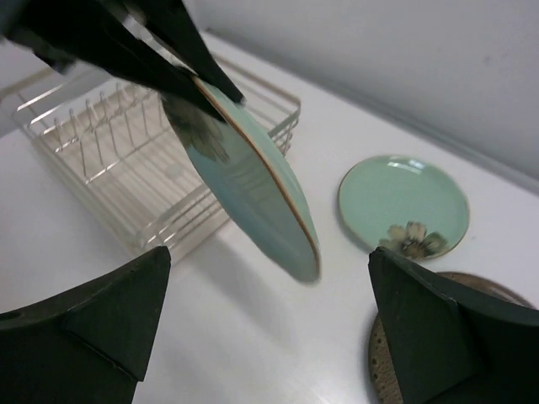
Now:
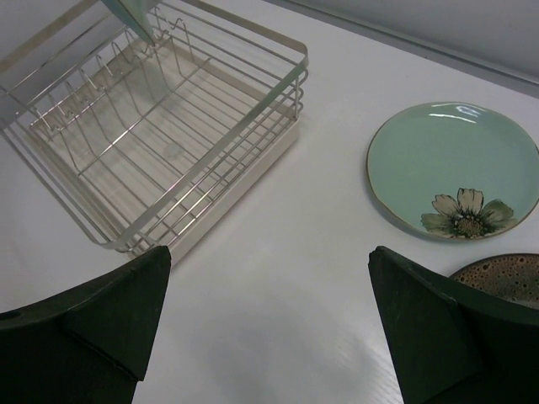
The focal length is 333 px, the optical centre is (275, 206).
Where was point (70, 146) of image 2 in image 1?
[79, 156]
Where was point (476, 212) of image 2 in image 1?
[420, 240]
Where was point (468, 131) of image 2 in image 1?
[416, 180]
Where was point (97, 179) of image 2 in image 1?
[104, 187]
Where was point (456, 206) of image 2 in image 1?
[406, 235]
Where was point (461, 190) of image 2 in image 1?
[410, 223]
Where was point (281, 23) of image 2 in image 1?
[274, 78]
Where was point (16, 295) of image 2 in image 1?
[12, 285]
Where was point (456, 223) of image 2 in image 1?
[405, 248]
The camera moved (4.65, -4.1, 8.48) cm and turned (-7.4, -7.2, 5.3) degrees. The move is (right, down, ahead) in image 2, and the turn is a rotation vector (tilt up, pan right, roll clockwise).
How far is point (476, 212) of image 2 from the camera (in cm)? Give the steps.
Same point in image 1: (420, 240)
Lens distortion: small
Without the rotation = (420, 240) rotated by (7.4, 7.2, -5.3) degrees = (473, 181)
Parallax in y = 181 - 212 = -31 px
Pixels from centre = 181 - 206 = -25 px
Depth = (focal length × move down - pixels from centre × move ahead) / parallax = (333 × (-4.1) - (-25) × 8.48) / (-31) = (-1365.3 - (-212)) / (-31) = -1153.3 / (-31) = 37.2 cm
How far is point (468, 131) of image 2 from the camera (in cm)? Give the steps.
Same point in image 1: (416, 180)
Lens distortion: small
Without the rotation = (416, 180) rotated by (7.4, 7.2, -5.3) degrees = (467, 117)
Parallax in y = 117 - 131 = -14 px
Pixels from centre = 117 - 206 = -89 px
Depth = (focal length × move down - pixels from centre × move ahead) / parallax = (333 × (-4.1) - (-89) × 8.48) / (-14) = (-1365.3 - (-754.72)) / (-14) = -610.58 / (-14) = 43.6 cm
